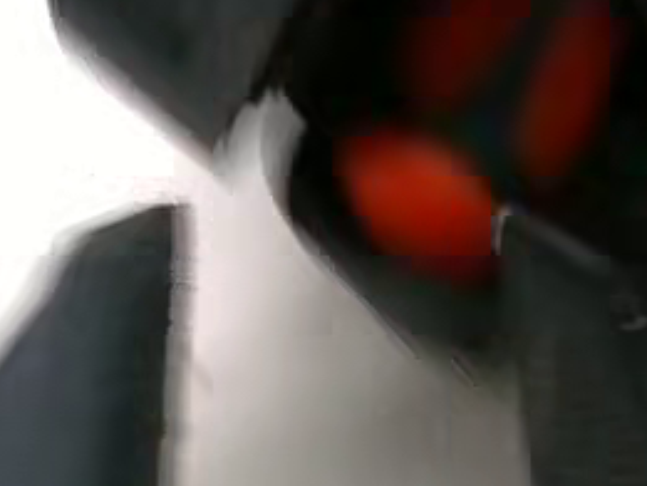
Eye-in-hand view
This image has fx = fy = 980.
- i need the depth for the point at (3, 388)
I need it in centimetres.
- Its depth is about 6.8cm.
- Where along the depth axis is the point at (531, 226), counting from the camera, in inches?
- That's 4.0in.
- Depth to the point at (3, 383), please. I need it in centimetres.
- I'd say 6.8cm.
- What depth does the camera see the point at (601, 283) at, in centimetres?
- The camera is 8.0cm from the point at (601, 283).
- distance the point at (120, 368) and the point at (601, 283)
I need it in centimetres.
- I get 3.9cm.
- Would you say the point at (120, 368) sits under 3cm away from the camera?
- No.
